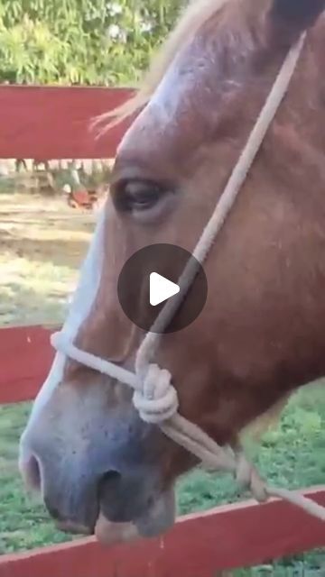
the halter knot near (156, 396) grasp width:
0.05 m
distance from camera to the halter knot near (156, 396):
1.49 m
